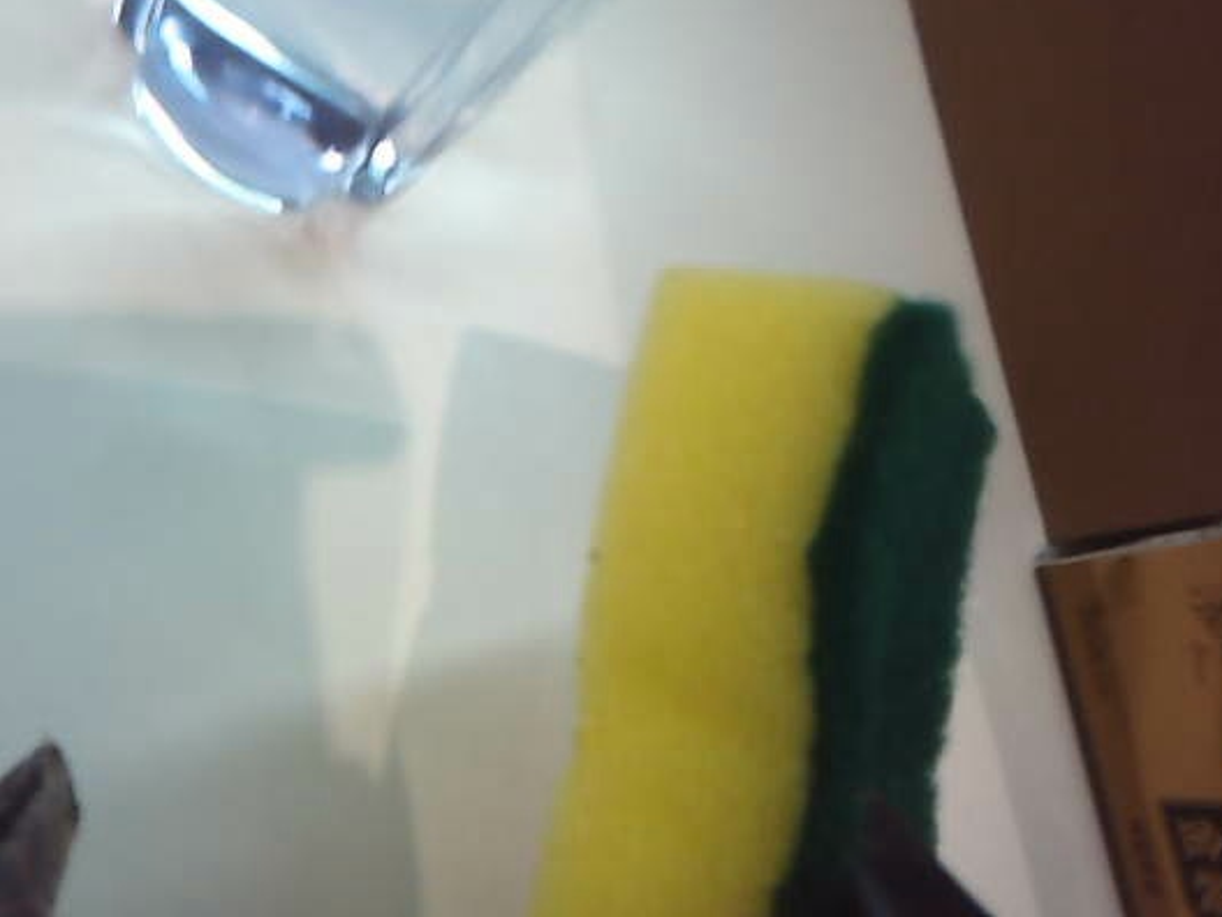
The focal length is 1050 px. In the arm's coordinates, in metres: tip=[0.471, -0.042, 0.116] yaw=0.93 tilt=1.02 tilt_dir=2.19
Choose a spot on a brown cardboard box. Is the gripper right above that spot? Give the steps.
Brown cardboard box: at (1151, 617)
Spot straight below the gripper: (233, 810)
Error right in the image ≈ 0.196 m
Error up in the image ≈ 0.047 m
Image right, in the arm's axes = (cos(yaw), sin(yaw)) = (cos(0.93), sin(0.93)) = (0.598, 0.802)
Image up, in the arm's axes = (-sin(yaw), cos(yaw)) = (-0.802, 0.598)
Move = error right × image right + error up × image up = 0.196 × (0.598, 0.802) + 0.047 × (-0.802, 0.598) = (0.080, 0.185) m
Goal = tip + move = (0.471, -0.042) + (0.080, 0.185) = (0.551, 0.143) m
Length of the move = √(0.080² + 0.185²) = 0.202 m
Lined up (within 0.02 m)? 0.202 ≥ 0.02, so no
